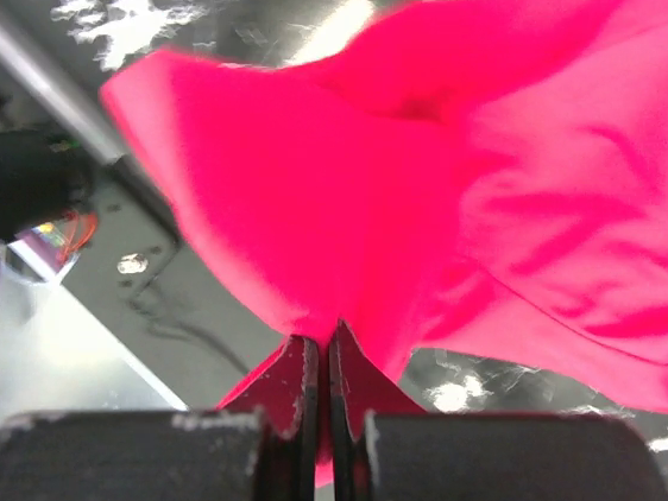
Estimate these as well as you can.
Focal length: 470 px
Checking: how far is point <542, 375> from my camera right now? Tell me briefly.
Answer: From the viewpoint of this photo, point <542, 375> is 29.9 cm away.
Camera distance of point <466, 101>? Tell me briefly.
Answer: From the viewpoint of this photo, point <466, 101> is 24.6 cm away.
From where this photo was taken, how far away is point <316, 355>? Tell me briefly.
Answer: The distance between the lens and point <316, 355> is 10.9 cm.
